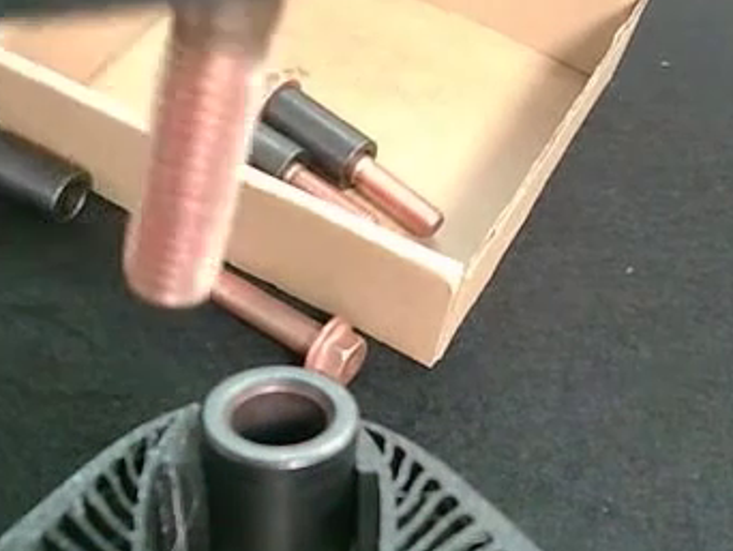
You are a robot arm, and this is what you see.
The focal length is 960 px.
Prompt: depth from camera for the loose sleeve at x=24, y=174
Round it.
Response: around 28 cm

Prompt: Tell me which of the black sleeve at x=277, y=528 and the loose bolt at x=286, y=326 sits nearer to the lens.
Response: the black sleeve

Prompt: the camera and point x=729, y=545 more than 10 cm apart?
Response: yep

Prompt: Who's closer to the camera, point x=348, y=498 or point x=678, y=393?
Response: point x=348, y=498

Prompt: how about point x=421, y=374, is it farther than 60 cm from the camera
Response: nope

